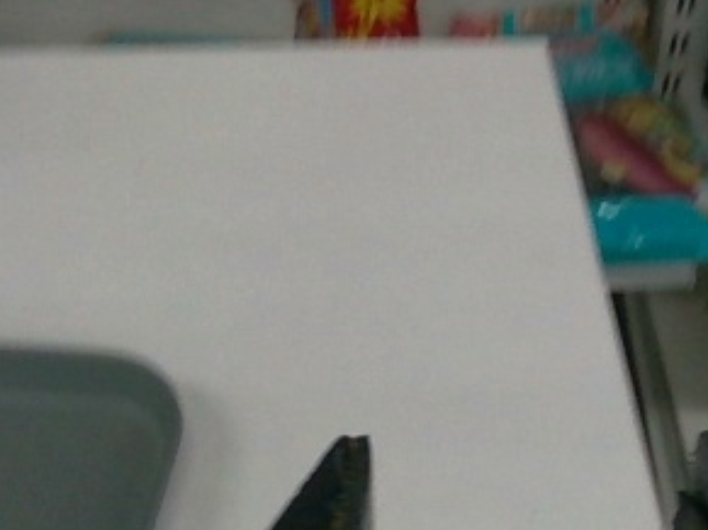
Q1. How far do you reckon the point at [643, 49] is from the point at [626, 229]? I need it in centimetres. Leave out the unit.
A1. 29.7

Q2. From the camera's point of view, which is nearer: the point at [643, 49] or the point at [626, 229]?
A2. point at [626, 229]

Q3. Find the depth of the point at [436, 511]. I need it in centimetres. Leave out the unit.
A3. 28.9

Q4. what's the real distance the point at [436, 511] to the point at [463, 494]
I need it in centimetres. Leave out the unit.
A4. 1.0

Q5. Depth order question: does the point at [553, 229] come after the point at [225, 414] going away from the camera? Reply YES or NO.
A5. YES

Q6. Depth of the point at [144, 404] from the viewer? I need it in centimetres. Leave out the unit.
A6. 31.6

